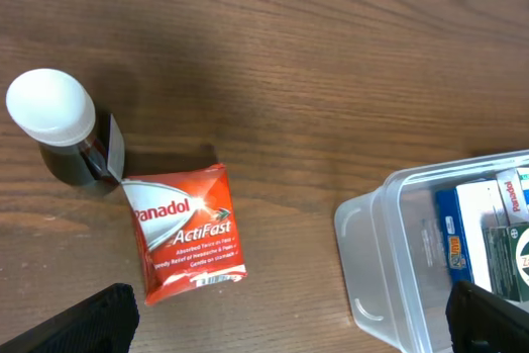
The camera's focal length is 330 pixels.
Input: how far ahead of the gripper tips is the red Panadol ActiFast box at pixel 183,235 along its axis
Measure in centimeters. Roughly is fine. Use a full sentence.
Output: The approach depth from the fingertips to the red Panadol ActiFast box at pixel 183,235 is about 11 centimeters.
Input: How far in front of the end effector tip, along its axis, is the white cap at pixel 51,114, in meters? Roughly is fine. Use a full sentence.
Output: Along where the gripper points, the separation between its tips and the white cap at pixel 51,114 is 0.06 meters.
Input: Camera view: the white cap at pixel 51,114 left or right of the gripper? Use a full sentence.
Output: The white cap at pixel 51,114 lies to the gripper's left.
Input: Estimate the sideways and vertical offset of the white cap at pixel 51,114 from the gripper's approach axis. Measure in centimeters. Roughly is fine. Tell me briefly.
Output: Move 10 centimeters left and 4 centimeters up.
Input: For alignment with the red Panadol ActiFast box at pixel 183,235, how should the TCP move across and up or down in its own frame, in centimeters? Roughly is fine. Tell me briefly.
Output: Shift 6 centimeters left and 5 centimeters down.
